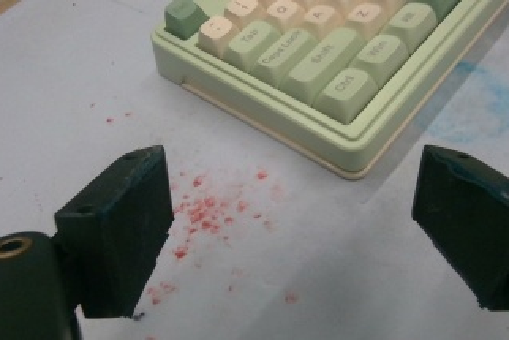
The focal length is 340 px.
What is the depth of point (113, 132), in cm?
20.0
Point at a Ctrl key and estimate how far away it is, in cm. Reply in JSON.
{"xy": [345, 95], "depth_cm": 13.5}
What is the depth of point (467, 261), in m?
0.084
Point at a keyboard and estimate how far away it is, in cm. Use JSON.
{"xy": [324, 68], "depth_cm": 14.4}
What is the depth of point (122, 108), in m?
0.209
